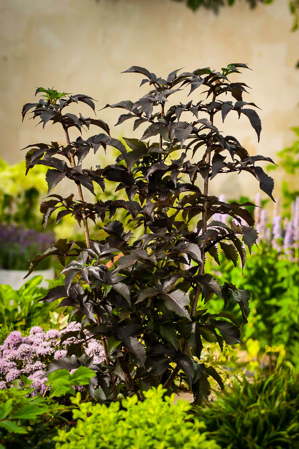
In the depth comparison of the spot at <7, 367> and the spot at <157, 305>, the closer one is the spot at <157, 305>.
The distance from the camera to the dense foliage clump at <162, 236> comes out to 5.4 ft.
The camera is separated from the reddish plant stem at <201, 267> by 5.6 ft.
